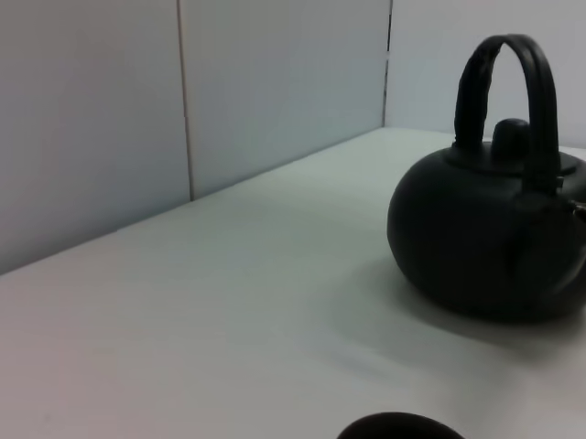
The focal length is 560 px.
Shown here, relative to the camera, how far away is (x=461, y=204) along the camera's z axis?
0.300 metres

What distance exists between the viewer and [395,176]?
60.1cm

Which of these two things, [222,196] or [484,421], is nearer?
[484,421]

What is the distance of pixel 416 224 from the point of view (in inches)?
12.54

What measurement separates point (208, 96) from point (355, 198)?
17.0 cm

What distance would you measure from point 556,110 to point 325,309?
6.55 inches

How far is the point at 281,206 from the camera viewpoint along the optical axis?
51.7cm

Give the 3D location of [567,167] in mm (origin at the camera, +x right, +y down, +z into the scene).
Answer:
(150, -29, 302)

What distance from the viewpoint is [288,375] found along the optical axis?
0.281m

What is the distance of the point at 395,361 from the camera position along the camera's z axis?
29.0 centimetres

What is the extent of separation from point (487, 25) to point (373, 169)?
0.272 meters

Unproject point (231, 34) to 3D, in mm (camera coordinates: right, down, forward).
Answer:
(-53, -179, 533)

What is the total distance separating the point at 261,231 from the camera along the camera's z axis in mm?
459

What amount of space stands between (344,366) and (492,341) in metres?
0.085

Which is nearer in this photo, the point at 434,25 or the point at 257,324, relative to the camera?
the point at 257,324

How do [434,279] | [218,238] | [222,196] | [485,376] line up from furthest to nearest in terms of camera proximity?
[222,196]
[218,238]
[434,279]
[485,376]

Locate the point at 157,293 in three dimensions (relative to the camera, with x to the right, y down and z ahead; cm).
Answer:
(-8.4, 4.7, 36.3)

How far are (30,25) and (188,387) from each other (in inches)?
10.53

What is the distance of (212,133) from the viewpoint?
54.2cm

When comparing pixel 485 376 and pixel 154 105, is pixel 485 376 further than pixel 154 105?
No

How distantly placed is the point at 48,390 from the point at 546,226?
25.4cm

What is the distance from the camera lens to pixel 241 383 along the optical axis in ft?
0.902

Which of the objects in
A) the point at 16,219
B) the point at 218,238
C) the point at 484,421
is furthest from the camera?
the point at 218,238
